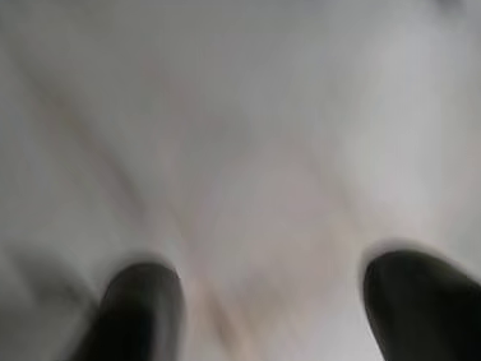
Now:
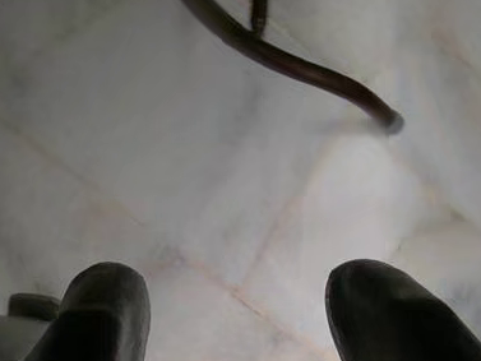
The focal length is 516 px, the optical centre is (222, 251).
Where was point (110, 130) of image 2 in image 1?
[172, 14]
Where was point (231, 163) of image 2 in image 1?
[290, 35]
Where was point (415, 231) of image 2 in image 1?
[477, 86]
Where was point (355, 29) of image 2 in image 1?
out of view
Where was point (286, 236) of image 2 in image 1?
[350, 100]
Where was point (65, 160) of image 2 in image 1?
[133, 44]
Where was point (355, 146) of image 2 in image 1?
[408, 8]
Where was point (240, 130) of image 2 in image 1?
[295, 3]
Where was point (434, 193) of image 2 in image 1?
out of view
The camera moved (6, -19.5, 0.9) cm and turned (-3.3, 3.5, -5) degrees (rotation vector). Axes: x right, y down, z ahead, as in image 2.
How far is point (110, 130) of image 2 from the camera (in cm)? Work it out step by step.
Match in image 1: (172, 14)
Lens distortion: small
With the camera's turn undone = (172, 14) rotated by (3.3, -3.5, 5) degrees = (161, -30)
Parallax in y = -30 - 130 = -160 px
Pixels from centre = -30 - 251 = -281 px
Depth = (focal length * move down - pixels from centre * move ahead) / parallax = (516 * (-19.5) - (-281) * 0.9) / (-160) = (-10062 - (-252.9)) / (-160) = -9809.1 / (-160) = 61.3 cm
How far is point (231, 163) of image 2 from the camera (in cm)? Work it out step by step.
Match in image 1: (290, 35)
Lens distortion: small
With the camera's turn undone = (290, 35) rotated by (3.3, -3.5, 5) degrees = (280, 7)
Parallax in y = 7 - 163 = -156 px
Pixels from centre = 7 - 251 = -244 px
Depth = (focal length * move down - pixels from centre * move ahead) / parallax = (516 * (-19.5) - (-244) * 0.9) / (-156) = (-10062 - (-219.6)) / (-156) = -9842.4 / (-156) = 63.1 cm
